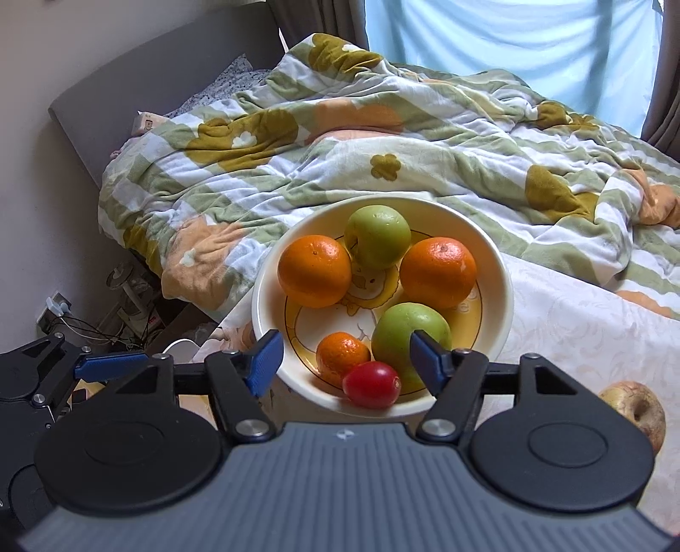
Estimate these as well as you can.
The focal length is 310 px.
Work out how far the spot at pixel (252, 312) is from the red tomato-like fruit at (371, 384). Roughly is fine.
10 cm.
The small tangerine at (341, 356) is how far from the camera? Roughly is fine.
19 cm.
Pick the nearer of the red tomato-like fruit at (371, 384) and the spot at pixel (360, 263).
The red tomato-like fruit at (371, 384).
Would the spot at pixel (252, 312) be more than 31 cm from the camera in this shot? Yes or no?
No.
